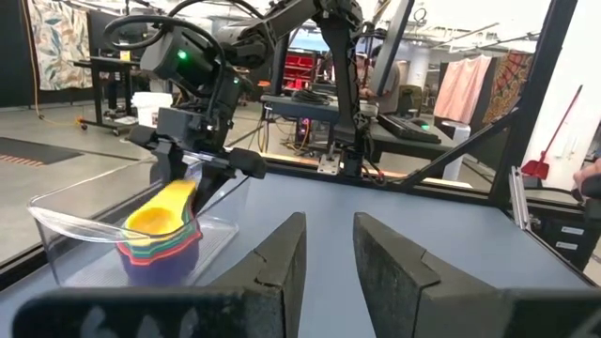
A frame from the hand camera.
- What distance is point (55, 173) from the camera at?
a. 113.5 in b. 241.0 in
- a.
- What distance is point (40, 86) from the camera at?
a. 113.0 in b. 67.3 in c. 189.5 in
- c.
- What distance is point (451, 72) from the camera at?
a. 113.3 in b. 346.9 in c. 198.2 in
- c.
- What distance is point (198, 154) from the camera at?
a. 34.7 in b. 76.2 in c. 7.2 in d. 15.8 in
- d.
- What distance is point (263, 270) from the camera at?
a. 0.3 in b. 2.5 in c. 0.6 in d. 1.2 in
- b.
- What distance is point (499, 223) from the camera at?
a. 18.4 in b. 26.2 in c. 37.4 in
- b.
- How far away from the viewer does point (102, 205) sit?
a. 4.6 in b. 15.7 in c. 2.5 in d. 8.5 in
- b.
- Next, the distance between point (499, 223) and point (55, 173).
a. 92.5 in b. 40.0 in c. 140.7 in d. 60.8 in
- c.
